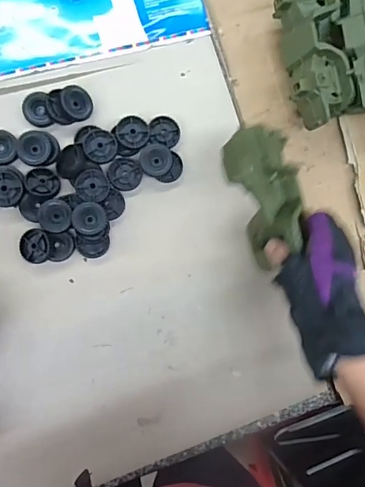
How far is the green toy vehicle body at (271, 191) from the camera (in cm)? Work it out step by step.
Endpoints: (246, 127), (290, 253)
Actual size ≈ 15.9 cm
Apparent size = √((290 − 246)² + (253 − 127)²) = 133 px
Focal length ≈ 420 px
Distance = focal length × actual size / apparent size = 420 × 15.9 / 133 = 50.2 cm
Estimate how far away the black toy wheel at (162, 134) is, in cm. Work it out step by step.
Endpoints: (168, 116), (168, 148)
Actual size ≈ 4.4 cm
Apparent size = 148 − 116 = 32 px
Distance = focal length × actual size / apparent size = 420 × 4.4 / 32 = 57.8 cm
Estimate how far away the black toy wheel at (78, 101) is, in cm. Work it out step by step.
Endpoints: (76, 85), (76, 121)
Actual size ≈ 4.7 cm
Apparent size = 121 − 85 = 36 px
Distance = focal length × actual size / apparent size = 420 × 4.7 / 36 = 54.8 cm
